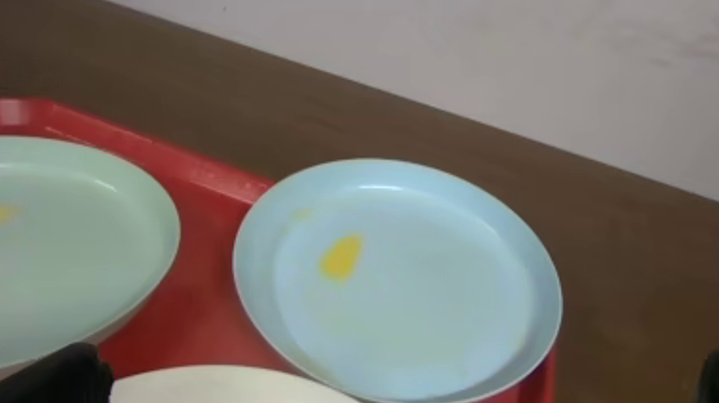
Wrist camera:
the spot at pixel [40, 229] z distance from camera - 0.360m.
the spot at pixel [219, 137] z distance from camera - 0.495m.
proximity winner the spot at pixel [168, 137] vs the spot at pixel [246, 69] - The spot at pixel [168, 137].
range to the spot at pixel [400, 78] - 0.634m.
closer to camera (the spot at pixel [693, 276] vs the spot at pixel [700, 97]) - The spot at pixel [693, 276].
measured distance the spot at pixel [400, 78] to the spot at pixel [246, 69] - 0.156m.
